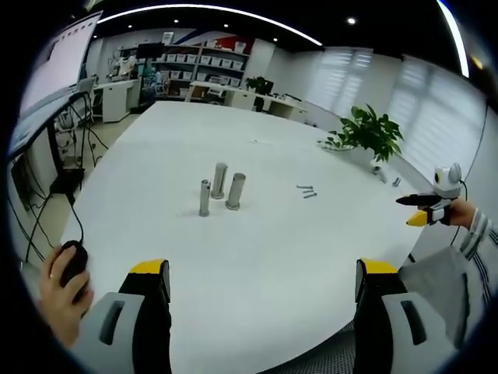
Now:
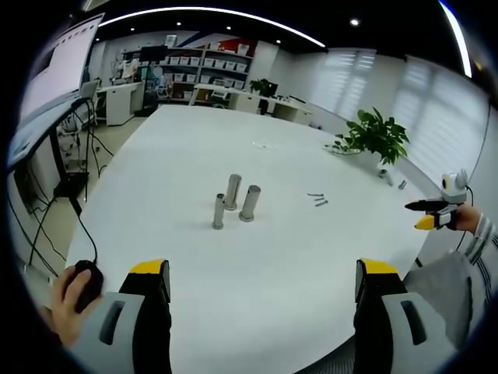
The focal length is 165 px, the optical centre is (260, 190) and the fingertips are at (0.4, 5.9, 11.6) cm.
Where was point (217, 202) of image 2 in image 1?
[202, 188]
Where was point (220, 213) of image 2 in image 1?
[206, 200]
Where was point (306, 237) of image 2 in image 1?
[294, 227]
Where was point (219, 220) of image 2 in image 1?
[205, 207]
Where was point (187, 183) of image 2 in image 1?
[176, 174]
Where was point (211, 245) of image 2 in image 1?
[196, 232]
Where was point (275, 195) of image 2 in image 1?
[264, 186]
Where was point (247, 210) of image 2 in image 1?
[232, 198]
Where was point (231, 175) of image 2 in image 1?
[217, 164]
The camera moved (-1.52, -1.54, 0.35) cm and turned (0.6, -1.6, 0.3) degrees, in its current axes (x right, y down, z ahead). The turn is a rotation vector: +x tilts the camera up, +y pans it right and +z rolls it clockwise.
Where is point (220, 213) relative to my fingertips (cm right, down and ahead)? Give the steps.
In image 1: (206, 200)
Lens distortion: small
Without the rotation = (206, 200) rotated by (-0.6, 1.6, -0.3) degrees = (211, 202)
Shift in y = 202 − 213 = -11 px
Pixels from centre = 202 − 190 = 12 px
Depth = (focal length × move down − pixels from centre × move ahead) ÷ shift = (165 × (-1.54) − 12 × 0.35) ÷ (-11) = (-254.1 − 4.2) ÷ (-11) = -258.3 ÷ (-11) = 23.5 cm
Right of the camera = (x − centre x) × depth ÷ focal length = (220 − 260) × 23.5 ÷ 165 = -5.7 cm
Down from the camera = (y − centre y) × depth ÷ focal length = (213 − 190) × 23.5 ÷ 165 = 3.3 cm
From the fingertips = (right, down, depth) − fingertips = (-5.7, 3.3, 23.5) − (0.4, 5.9, 11.6) = (-6.1, -2.6, 11.9) cm
Between the fingers? no
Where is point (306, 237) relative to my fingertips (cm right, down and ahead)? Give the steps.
In image 1: (294, 227)
Lens distortion: small
Without the rotation = (294, 227) rotated by (-0.6, 1.6, -0.3) degrees = (299, 229)
Shift in y = 229 − 237 = -8 px, too small to triangulate
Depth by eye ≈ 29.0 cm
Right of the camera ≈ 8.6 cm
Down from the camera ≈ 8.6 cm
From the fingertips = (right, down, depth) − fingertips = (8.6, 8.6, 29.0) − (0.4, 5.9, 11.6) = (8.2, 2.7, 17.4) cm
Between the fingers? no
